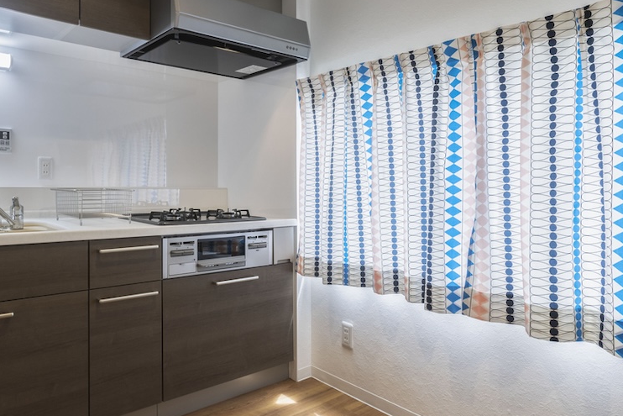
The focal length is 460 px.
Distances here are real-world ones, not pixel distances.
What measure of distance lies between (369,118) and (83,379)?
1726 millimetres

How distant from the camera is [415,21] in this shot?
2169 millimetres

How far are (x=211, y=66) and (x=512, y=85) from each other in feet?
5.24

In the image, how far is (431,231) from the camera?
6.74ft

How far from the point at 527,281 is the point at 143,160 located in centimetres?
200

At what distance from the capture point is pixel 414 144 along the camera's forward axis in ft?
6.98

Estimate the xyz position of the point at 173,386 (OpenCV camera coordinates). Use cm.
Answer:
(-63, 80, 207)

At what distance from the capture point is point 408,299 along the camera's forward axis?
2163 millimetres

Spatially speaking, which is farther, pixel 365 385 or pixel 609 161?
pixel 365 385

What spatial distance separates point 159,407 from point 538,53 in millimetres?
2179

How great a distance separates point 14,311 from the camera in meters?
1.59

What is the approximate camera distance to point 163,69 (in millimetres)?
2608

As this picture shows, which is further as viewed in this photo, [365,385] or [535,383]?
[365,385]

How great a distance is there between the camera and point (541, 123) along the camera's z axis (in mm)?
1751

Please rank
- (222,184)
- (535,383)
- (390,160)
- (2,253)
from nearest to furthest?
(2,253), (535,383), (390,160), (222,184)

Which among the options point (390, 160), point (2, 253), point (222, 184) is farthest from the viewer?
point (222, 184)

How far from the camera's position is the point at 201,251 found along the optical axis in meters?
2.15

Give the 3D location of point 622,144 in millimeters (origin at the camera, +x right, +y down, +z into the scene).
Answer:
(981, -210, 1576)

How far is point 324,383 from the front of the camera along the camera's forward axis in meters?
2.70

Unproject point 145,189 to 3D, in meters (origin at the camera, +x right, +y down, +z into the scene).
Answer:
(-0.97, -0.11, 2.58)

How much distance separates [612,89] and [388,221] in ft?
3.33

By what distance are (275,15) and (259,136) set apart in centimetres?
75

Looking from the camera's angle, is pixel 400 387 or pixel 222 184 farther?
pixel 222 184
